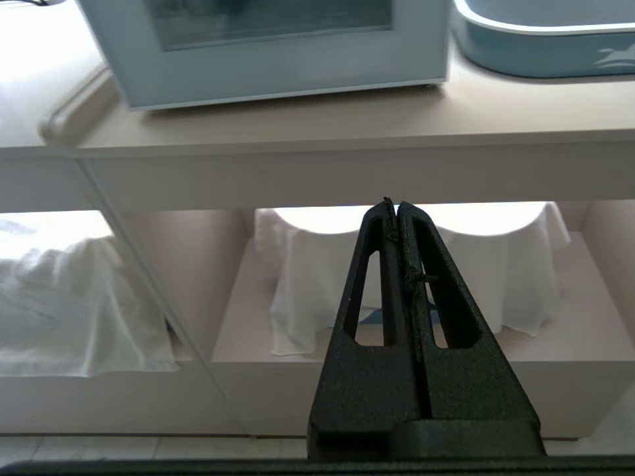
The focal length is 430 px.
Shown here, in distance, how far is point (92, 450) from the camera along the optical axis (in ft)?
3.834

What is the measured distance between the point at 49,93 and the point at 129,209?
20.5cm

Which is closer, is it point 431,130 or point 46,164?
point 431,130

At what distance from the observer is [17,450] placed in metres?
1.208

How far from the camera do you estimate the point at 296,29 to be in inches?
18.32

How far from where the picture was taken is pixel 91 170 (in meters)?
0.540

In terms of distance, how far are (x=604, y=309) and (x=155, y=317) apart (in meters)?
0.908

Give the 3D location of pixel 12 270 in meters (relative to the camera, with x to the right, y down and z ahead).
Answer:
(-0.582, 0.063, 0.883)

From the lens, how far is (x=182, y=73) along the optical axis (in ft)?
1.647

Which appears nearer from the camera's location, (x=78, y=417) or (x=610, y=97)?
(x=610, y=97)

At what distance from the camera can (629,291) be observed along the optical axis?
30.33 inches

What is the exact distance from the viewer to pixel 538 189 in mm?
483

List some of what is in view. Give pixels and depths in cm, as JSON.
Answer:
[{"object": "fridge", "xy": [265, 66], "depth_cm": 49.4}]

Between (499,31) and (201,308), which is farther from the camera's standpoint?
(201,308)

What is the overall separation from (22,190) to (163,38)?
27.5 centimetres

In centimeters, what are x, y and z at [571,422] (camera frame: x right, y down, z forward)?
(59.3, 43.2, 94.4)

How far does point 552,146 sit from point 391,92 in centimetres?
19.8

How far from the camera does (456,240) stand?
2.255 ft
